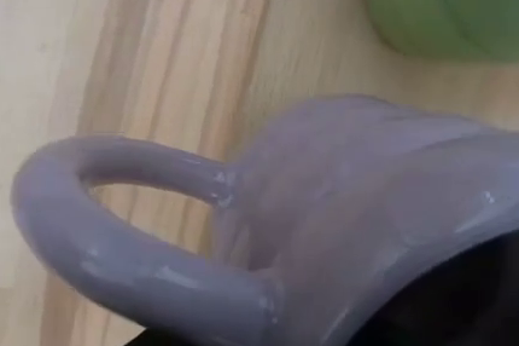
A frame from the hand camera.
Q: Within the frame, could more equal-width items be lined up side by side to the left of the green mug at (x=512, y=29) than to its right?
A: Yes
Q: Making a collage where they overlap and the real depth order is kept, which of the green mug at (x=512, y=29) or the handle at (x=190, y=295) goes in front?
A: The handle
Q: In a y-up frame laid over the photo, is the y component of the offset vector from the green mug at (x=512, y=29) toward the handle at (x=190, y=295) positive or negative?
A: Negative
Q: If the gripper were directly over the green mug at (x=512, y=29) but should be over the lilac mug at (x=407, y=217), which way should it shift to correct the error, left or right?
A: Left
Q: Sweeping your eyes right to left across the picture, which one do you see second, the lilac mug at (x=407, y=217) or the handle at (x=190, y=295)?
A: The handle
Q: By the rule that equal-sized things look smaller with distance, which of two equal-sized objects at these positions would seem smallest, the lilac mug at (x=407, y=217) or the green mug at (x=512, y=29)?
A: The green mug
